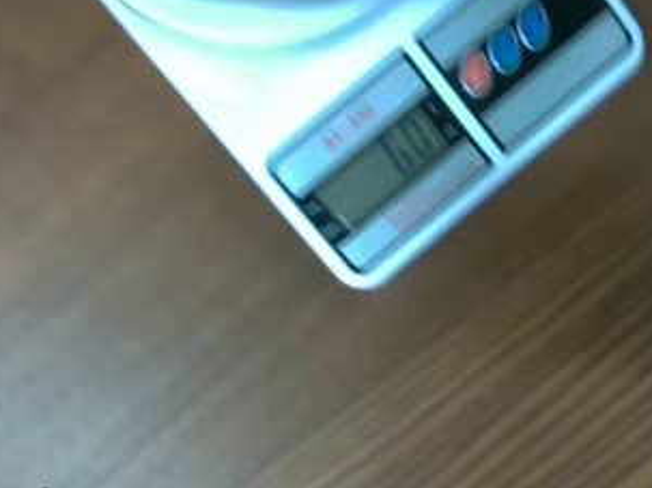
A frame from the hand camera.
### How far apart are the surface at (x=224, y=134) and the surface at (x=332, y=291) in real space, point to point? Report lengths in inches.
2.9 in.

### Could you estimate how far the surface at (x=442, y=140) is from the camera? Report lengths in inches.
10.5 in.

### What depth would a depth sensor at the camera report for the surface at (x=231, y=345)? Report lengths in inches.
11.3 in.

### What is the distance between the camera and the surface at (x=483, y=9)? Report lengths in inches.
10.4 in.

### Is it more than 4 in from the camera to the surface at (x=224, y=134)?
Yes.

